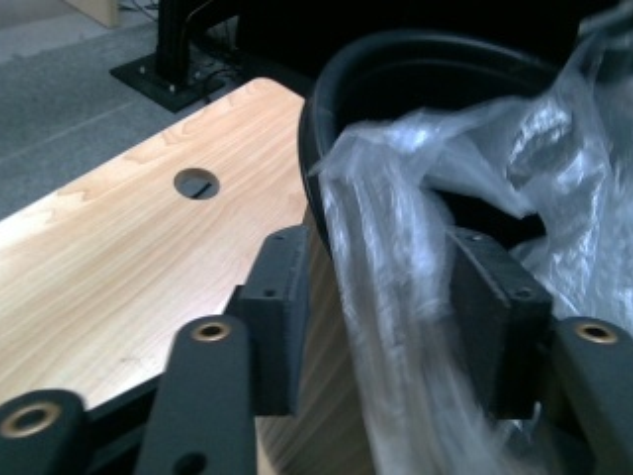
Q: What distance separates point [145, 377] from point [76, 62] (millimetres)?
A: 1621 millimetres
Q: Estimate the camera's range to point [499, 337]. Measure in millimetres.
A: 72 millimetres
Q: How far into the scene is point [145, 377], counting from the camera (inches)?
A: 13 inches
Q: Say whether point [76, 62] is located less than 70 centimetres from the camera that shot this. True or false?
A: False
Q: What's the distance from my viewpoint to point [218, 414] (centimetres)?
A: 5 centimetres
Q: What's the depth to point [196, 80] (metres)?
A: 1.66 metres
